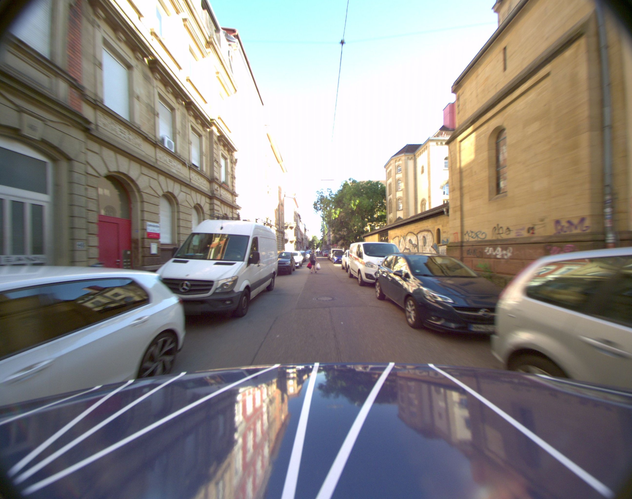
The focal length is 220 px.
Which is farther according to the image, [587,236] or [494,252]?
[494,252]

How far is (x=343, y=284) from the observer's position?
35.0 ft

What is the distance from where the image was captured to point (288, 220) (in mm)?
52699

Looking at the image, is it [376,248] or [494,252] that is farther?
[376,248]

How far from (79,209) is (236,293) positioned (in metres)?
4.46

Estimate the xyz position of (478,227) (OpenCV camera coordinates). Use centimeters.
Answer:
(630, -95, 869)

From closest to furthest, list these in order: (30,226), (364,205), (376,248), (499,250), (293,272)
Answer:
(30,226)
(499,250)
(376,248)
(293,272)
(364,205)

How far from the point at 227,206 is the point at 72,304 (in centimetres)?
1281

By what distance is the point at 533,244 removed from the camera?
636 cm

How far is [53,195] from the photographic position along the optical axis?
16.5 feet

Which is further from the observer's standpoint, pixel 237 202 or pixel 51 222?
pixel 237 202

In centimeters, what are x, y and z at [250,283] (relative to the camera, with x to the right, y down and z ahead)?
(-179, 83, 597)

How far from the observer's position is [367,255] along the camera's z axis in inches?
374

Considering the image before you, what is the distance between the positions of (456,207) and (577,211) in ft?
15.3

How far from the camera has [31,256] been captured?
4.85 metres

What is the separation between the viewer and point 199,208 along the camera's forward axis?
11.0 meters

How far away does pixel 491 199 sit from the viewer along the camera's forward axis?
26.4 feet

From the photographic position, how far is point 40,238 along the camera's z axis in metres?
4.88

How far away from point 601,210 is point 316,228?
235 ft

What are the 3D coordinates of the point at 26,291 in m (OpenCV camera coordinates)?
(-2.53, 0.34, 1.93)

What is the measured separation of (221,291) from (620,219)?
8775 millimetres

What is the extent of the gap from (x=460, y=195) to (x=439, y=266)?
6.10 m

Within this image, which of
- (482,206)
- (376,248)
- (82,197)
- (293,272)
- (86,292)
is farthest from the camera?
(293,272)
